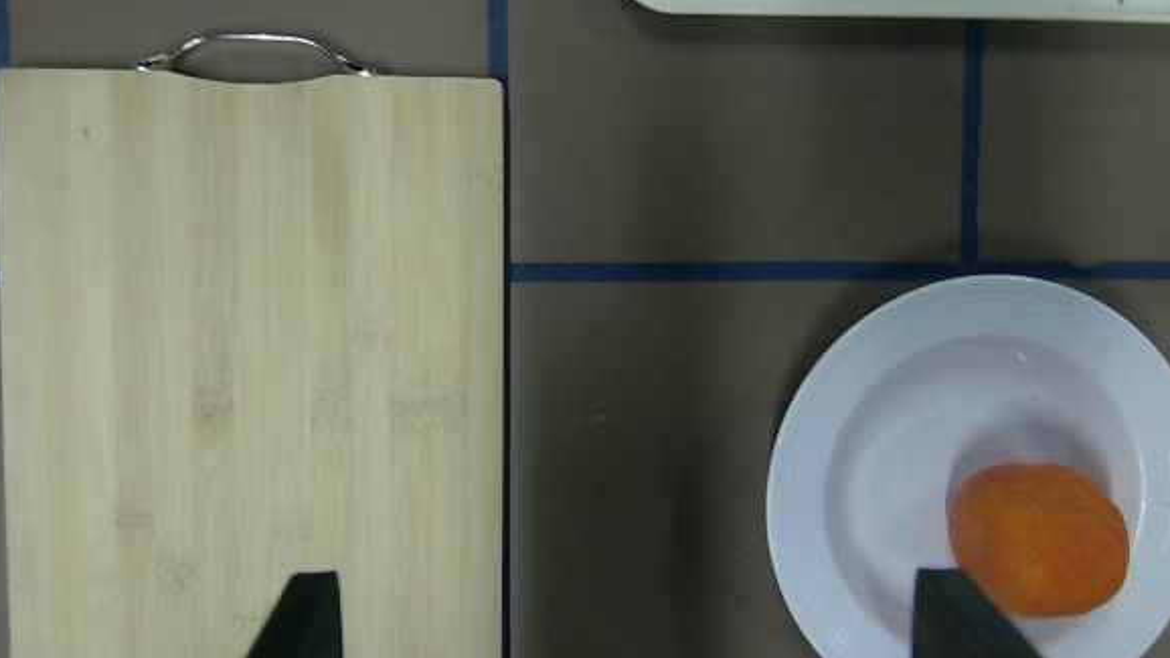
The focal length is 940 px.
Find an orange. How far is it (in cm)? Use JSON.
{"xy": [1037, 533], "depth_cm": 44.5}
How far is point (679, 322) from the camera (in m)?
0.484
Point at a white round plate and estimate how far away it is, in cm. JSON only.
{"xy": [978, 371], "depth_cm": 46.5}
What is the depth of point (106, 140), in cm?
46.1
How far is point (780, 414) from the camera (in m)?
0.490
